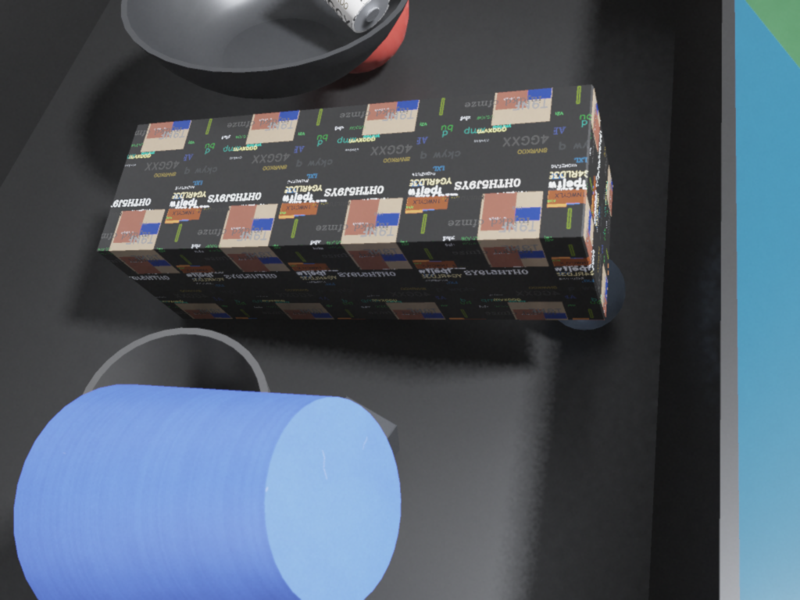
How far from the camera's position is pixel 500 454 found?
1.349 feet

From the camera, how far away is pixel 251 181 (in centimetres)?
38.7

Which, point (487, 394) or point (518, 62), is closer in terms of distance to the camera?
point (487, 394)

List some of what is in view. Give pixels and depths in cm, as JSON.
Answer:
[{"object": "cup", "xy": [207, 498], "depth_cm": 22.2}, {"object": "bowl", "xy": [254, 42], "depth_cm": 48.4}]

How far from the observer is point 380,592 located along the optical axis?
1.242 feet

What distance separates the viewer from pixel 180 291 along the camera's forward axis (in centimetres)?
42.8

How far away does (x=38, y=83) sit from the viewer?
54.2cm

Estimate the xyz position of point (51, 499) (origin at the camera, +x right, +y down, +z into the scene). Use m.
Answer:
(-0.100, 0.057, 0.249)

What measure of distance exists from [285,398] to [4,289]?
0.30 m

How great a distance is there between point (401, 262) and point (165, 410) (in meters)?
0.14

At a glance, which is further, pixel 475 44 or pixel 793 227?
pixel 475 44

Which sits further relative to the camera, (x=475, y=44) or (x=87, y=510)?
(x=475, y=44)

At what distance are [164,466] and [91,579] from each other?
0.139 feet

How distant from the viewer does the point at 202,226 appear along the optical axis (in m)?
0.38

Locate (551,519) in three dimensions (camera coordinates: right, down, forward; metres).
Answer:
(0.069, 0.099, 0.393)

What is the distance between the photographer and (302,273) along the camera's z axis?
387 millimetres

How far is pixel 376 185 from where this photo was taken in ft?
1.19

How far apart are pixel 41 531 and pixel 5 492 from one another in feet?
0.61
